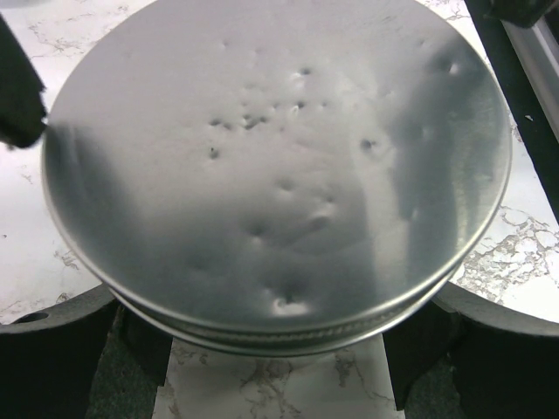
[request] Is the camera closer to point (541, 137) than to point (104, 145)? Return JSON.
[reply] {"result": false}
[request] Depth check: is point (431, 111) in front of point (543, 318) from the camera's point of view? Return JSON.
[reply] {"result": true}
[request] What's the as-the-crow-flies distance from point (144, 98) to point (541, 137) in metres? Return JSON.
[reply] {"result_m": 0.235}
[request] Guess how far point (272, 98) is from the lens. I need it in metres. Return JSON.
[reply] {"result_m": 0.065}
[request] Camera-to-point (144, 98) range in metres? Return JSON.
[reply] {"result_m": 0.065}
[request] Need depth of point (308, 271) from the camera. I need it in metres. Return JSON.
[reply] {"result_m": 0.053}
